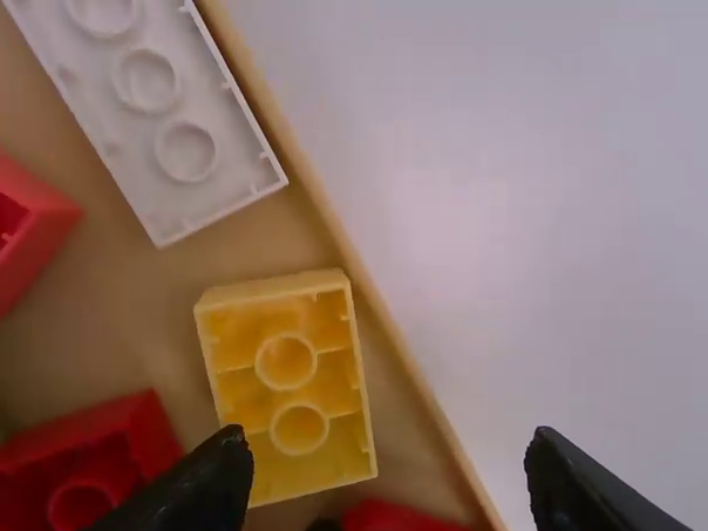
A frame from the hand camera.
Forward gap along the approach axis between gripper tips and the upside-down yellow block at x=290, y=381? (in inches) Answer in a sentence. To be level with the upside-down yellow block at x=290, y=381, the gripper must still advance 0.5 inches.
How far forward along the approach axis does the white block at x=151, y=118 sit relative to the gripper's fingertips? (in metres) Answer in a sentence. Depth-wise, along the approach, the white block at x=151, y=118 lies in front of the fingers by 0.032 metres.
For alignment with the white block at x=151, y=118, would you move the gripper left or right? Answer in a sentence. Relative to my fingers, the white block at x=151, y=118 is on my left.
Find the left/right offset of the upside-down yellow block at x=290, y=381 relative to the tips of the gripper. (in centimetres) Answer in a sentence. Centering the tool tip on the upside-down yellow block at x=290, y=381 calls for a sideways translation of 2.2 centimetres to the left.
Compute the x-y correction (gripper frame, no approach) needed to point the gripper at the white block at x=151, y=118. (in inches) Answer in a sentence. The in-plane displacement from the gripper axis to the white block at x=151, y=118 amounts to 2.0 inches to the left and 2.4 inches up.
